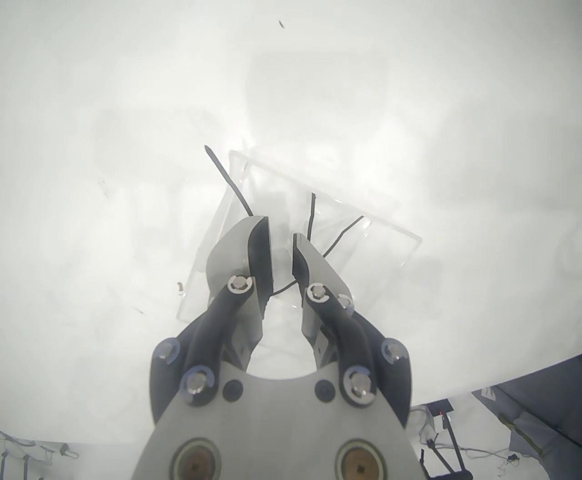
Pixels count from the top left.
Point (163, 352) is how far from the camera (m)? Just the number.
0.072
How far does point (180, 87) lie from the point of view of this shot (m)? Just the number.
0.112
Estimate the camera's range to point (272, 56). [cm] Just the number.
10.6
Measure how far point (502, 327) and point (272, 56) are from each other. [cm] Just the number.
26.9
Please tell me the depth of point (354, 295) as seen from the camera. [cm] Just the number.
16.2
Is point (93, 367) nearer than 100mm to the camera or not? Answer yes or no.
no
